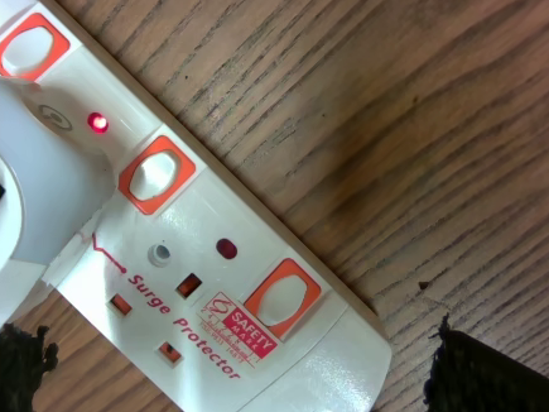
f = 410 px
Which of these two is further from the camera: the socket @ <218, 278>, the rounded white adapter @ <64, 177>?
Answer: the socket
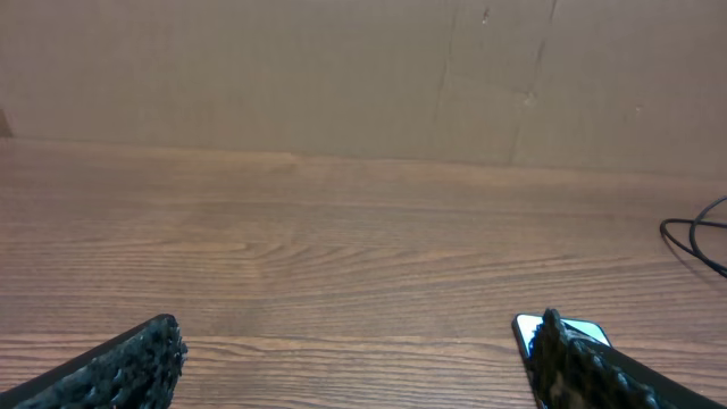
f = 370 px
Which of these two is further from the camera: the spot at pixel <90, 269>, the brown cardboard wall @ <364, 68>?
Answer: the brown cardboard wall @ <364, 68>
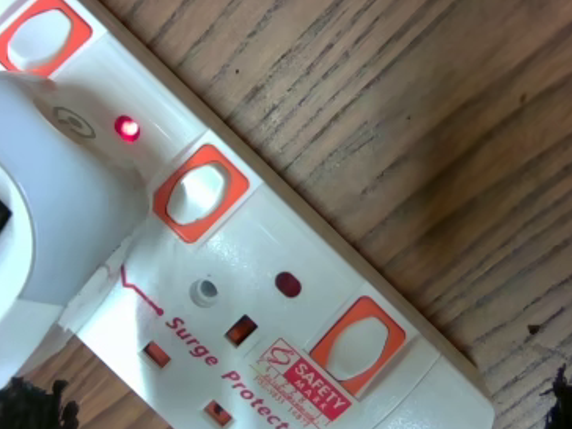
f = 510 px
Which of these two is further from the camera: the spot at pixel <503, 321>, the white adapter @ <74, 179>?
Answer: the spot at pixel <503, 321>
